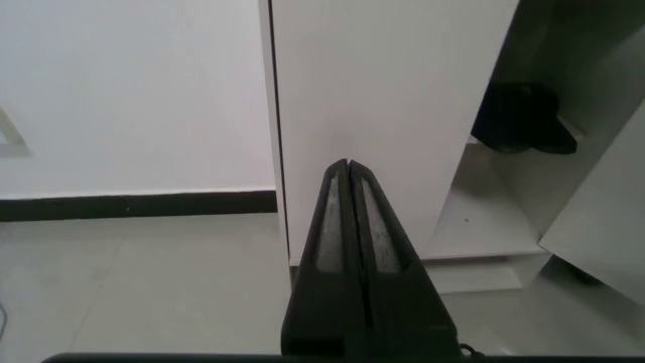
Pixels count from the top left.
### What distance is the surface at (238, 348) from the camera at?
60.7 centimeters

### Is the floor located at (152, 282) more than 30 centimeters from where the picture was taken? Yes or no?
yes

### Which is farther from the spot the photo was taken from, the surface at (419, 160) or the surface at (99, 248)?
the surface at (99, 248)

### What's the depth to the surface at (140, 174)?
73.7 centimeters

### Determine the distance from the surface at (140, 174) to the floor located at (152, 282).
23.8 centimeters

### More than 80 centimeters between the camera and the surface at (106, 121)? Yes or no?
no

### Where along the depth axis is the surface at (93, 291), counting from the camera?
68.6 centimeters

